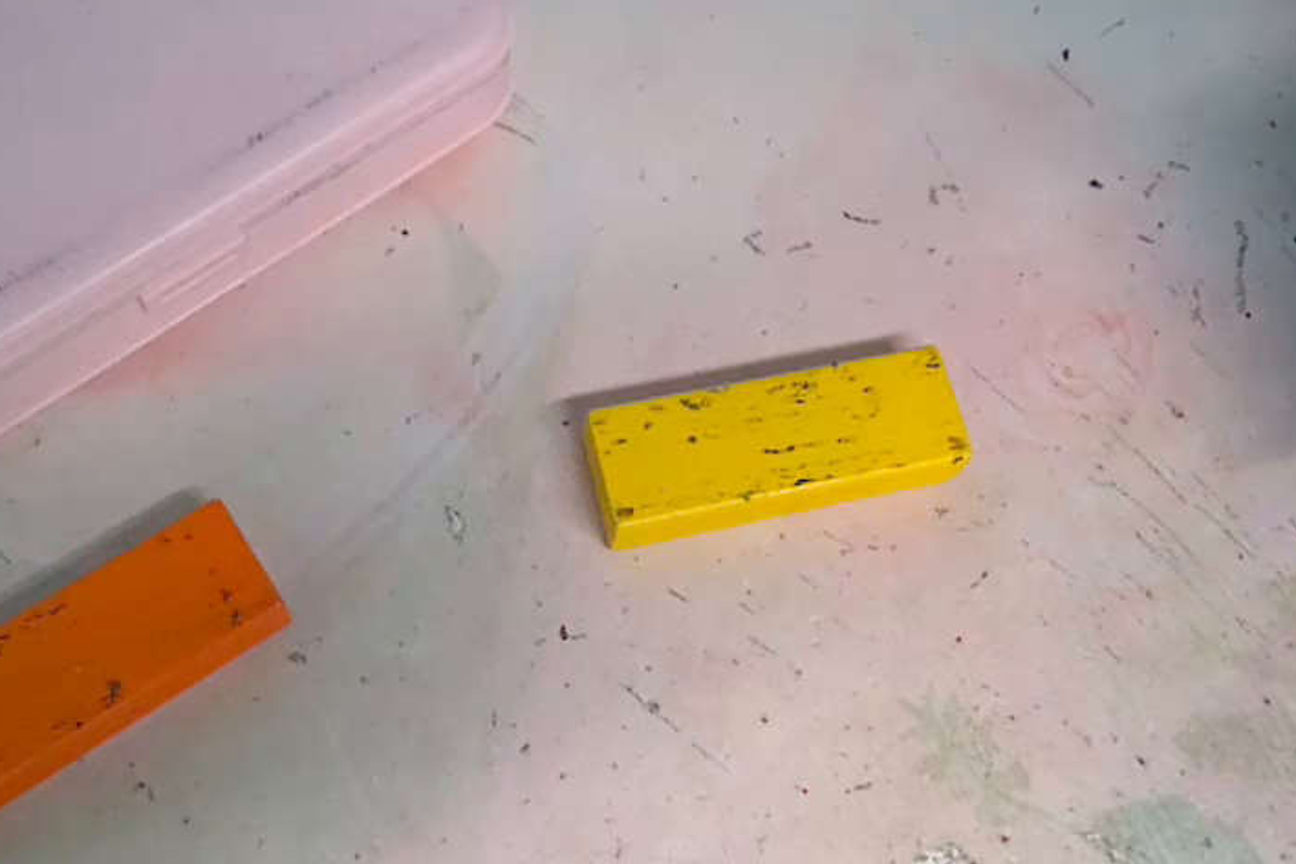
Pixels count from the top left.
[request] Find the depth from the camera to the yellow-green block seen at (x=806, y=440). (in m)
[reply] about 0.29m
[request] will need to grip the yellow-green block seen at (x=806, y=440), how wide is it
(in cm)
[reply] about 3cm
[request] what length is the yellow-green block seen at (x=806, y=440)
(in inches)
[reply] about 4in
